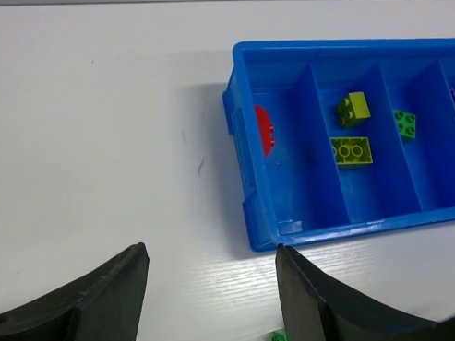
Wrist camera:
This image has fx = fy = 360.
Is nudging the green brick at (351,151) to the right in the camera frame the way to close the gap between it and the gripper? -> no
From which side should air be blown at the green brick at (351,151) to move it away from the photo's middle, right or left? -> left
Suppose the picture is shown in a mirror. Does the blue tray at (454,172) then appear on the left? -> yes
